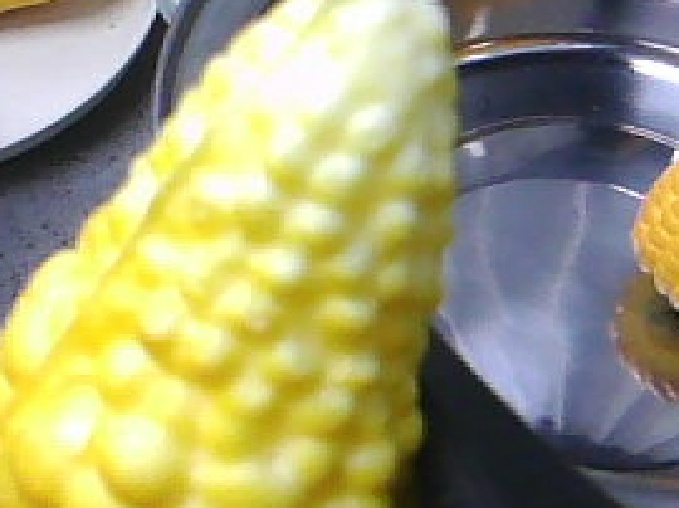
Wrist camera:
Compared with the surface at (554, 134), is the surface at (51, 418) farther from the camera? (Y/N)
N.
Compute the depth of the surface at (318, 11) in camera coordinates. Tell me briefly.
The depth is 9.1 centimeters.
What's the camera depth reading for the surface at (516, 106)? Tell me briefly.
The camera is 42.4 centimeters from the surface at (516, 106).
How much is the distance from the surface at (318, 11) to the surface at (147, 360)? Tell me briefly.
roughly 2.8 centimeters
